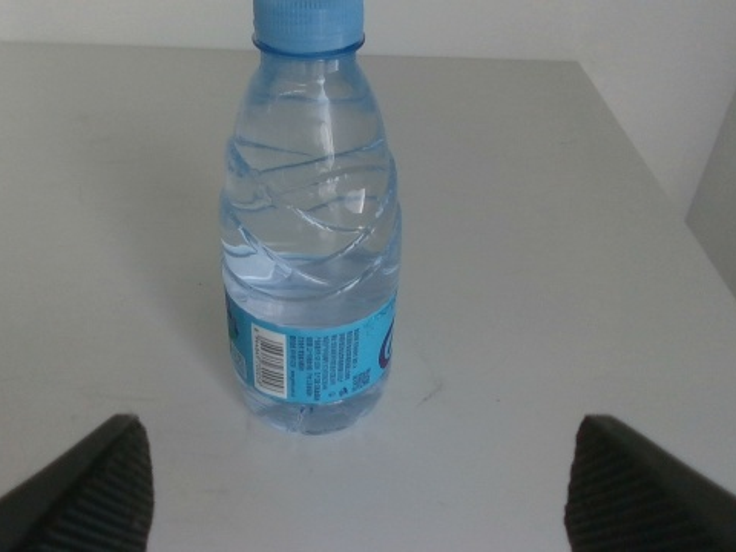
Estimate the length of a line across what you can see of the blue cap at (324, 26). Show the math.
Actual size ≈ 3.0 cm
Edge pixels: (255, 26), (362, 26)
Apparent size = 362 − 255 = 107 px
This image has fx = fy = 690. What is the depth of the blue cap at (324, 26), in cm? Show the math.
Depth = focal length × actual size ÷ apparent size = 690 × 3.0 ÷ 107 = 19.3 cm
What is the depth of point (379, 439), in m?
0.28
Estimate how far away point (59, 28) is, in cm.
59.6
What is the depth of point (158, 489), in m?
0.26
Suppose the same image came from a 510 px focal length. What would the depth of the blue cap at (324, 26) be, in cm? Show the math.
Depth = focal length × actual size ÷ apparent size = 510 × 3.0 ÷ 107 = 14.3 cm
